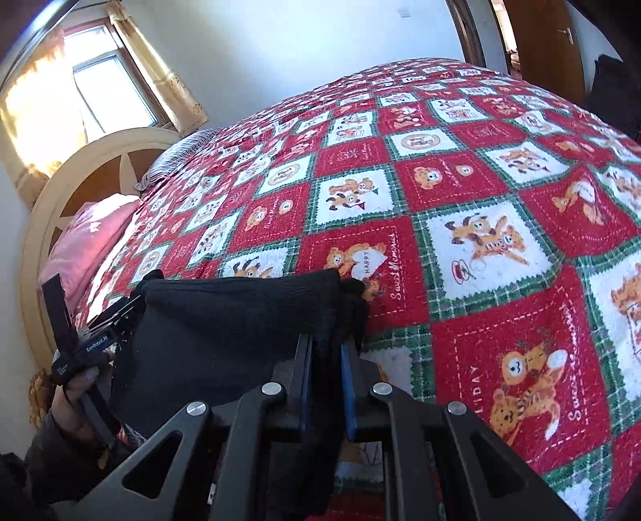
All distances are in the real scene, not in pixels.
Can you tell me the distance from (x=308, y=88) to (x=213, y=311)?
7.617 ft

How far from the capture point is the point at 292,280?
0.488 feet

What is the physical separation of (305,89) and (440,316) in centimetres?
235.4

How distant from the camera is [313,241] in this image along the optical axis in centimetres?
20.9

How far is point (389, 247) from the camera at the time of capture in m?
0.171

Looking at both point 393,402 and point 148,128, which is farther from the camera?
point 148,128

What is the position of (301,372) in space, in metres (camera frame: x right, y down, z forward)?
(-0.008, 0.036, 0.086)

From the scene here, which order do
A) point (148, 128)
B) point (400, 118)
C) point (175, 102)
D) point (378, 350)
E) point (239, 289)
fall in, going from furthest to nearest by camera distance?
point (175, 102) > point (148, 128) > point (400, 118) > point (239, 289) > point (378, 350)

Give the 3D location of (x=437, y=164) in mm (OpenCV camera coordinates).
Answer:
(117, -115, 215)

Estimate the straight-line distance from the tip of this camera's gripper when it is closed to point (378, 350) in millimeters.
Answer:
30

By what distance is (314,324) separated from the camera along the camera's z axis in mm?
127

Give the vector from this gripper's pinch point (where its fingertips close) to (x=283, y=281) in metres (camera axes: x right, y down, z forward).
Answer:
(-0.026, -0.033, 0.023)

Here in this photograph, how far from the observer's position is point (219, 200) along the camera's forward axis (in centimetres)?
39.5

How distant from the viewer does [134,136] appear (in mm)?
1057

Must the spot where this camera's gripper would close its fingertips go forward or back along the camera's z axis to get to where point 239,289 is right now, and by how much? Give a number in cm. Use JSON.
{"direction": "forward", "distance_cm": 3.2}

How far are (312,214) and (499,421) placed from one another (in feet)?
0.724

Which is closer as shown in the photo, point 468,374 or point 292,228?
point 468,374

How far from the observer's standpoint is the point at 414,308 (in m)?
0.135

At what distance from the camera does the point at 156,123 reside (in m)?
1.359

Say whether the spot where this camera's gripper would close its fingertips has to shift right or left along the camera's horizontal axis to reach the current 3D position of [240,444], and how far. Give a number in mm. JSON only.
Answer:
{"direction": "left", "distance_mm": 22}

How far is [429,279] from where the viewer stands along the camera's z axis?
0.461 ft

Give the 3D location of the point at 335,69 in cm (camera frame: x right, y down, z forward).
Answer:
(10.5, -179.6, 158.1)

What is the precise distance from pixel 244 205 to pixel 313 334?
0.255 metres

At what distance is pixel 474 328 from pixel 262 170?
40.8 cm

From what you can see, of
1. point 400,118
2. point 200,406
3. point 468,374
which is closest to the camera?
point 200,406

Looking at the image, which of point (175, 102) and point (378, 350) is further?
point (175, 102)

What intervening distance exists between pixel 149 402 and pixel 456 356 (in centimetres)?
23.0
